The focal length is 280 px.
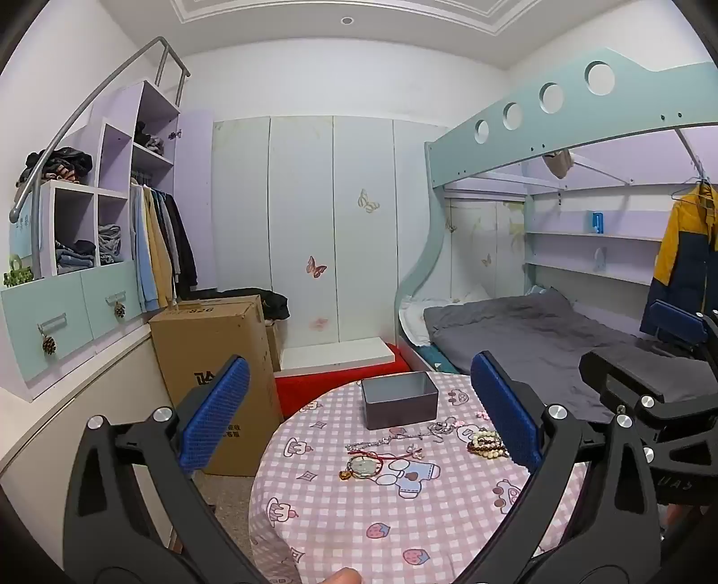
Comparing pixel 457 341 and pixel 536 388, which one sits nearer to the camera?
pixel 536 388

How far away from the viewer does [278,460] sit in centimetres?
38.6

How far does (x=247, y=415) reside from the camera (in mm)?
962

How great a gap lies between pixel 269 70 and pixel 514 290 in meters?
2.447

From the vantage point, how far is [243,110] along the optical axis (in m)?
1.423

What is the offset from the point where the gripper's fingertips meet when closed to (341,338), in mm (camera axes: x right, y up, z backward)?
(-124, -360, -1632)

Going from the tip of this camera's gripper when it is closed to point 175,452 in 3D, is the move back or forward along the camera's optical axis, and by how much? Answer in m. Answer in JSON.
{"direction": "back", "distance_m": 0.079}

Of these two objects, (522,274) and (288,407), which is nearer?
(288,407)

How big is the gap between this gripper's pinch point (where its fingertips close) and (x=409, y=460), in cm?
37.9

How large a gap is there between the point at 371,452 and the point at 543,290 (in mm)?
2009

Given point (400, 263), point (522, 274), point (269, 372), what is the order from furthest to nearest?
1. point (522, 274)
2. point (400, 263)
3. point (269, 372)

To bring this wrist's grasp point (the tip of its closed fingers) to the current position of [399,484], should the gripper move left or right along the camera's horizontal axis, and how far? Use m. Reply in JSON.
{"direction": "right", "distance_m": 0.059}

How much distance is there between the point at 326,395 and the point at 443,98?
2066 millimetres

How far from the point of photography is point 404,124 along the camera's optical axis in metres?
1.653

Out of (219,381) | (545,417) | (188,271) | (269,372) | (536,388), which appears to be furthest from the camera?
(188,271)

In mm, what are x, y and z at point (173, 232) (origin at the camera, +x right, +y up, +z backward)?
(-976, 230, -1193)

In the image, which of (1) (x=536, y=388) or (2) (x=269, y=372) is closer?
(1) (x=536, y=388)

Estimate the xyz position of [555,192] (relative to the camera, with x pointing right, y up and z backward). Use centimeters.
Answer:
(144.9, 63.1, -162.7)

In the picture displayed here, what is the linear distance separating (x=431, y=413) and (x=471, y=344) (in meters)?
0.877

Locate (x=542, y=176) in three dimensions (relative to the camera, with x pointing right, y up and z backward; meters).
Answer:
(1.403, 0.776, -1.709)

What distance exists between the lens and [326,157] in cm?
158.2

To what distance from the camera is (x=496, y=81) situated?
176.7 centimetres

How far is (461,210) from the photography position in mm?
1806

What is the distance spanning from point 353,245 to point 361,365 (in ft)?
2.347

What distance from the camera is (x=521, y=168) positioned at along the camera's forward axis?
6.071ft

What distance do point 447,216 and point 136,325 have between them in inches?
74.39

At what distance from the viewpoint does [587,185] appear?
1.302 metres
